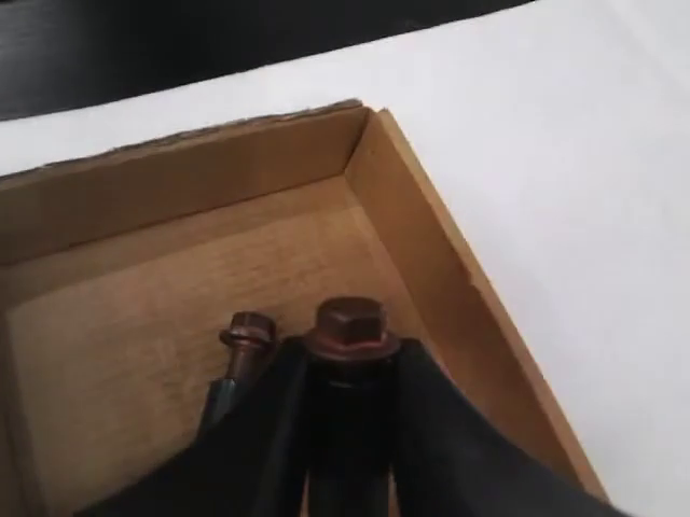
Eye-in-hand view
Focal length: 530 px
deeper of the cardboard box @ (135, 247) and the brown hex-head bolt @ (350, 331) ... the cardboard box
